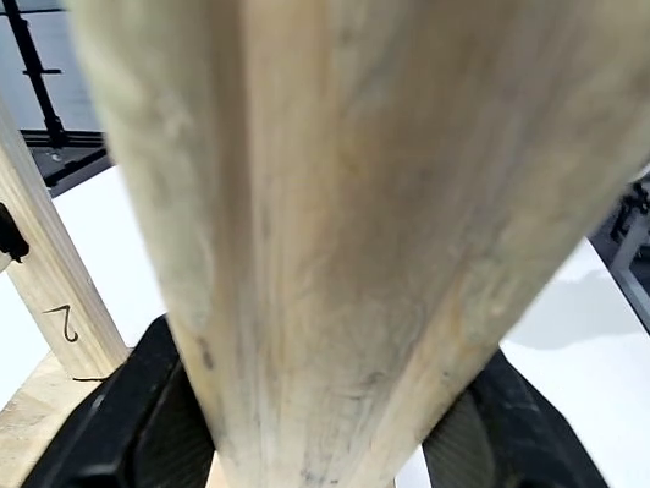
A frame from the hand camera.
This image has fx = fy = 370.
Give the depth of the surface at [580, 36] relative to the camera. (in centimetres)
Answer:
Looks like 4.5 centimetres.
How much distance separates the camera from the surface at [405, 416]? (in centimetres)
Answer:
I'd say 6.2 centimetres.
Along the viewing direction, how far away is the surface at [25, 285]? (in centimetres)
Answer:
20.3 centimetres or so.
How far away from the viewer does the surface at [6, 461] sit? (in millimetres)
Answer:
I'd estimate 210 millimetres.
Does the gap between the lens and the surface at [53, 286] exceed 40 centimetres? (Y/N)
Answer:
N.
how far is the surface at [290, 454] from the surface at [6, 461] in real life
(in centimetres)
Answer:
About 24.8 centimetres, straight-line.
